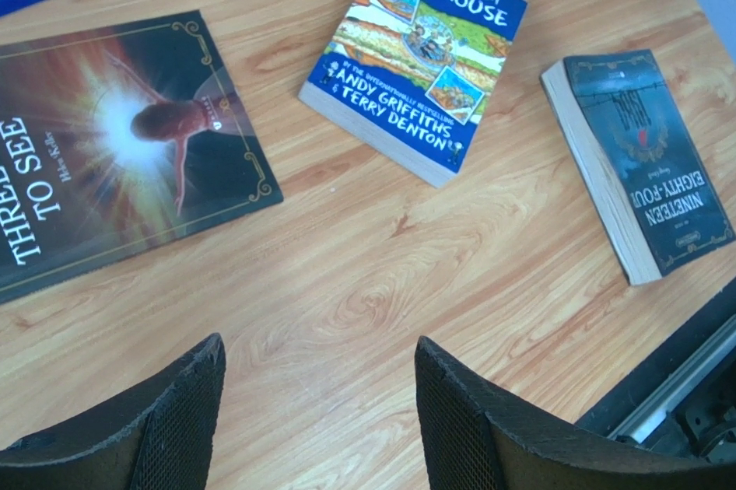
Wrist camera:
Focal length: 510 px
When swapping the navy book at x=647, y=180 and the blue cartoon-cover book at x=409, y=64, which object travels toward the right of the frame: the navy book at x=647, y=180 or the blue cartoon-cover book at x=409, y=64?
The blue cartoon-cover book
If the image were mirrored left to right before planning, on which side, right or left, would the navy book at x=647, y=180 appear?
Left
